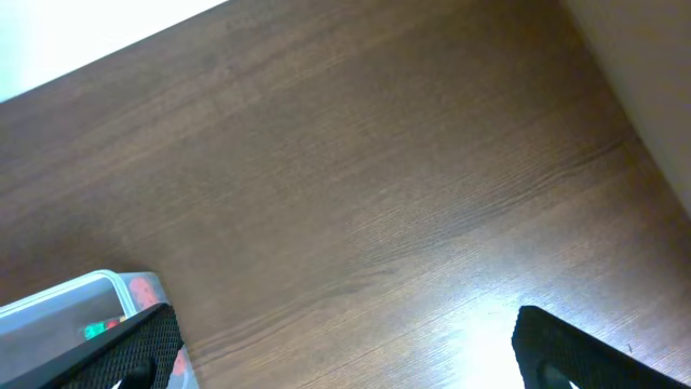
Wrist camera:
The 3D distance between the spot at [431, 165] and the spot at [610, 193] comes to 9.3 inches.
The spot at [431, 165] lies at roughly 17.9 inches from the camera.
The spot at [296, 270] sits 17.2 inches from the camera.
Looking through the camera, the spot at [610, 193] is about 17.8 inches away.
